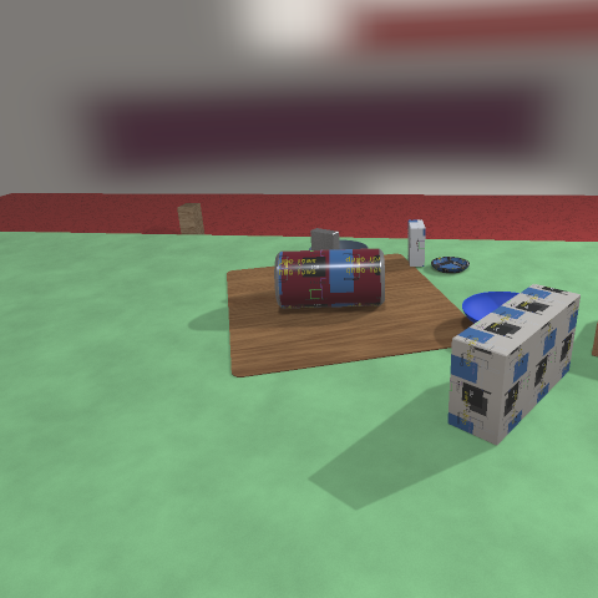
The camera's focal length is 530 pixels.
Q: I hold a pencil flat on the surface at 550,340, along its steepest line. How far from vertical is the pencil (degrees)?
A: 0
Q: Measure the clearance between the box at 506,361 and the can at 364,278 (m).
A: 0.163
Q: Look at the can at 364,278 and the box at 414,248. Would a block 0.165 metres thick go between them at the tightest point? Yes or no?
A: no
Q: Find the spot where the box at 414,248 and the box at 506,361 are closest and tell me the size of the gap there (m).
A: 0.262
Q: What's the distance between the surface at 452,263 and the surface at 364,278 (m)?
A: 0.210
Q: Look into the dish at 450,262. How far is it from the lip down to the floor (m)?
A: 0.006
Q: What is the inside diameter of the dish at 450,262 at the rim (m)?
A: 0.046
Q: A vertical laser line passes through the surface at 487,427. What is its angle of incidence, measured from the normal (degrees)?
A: 90
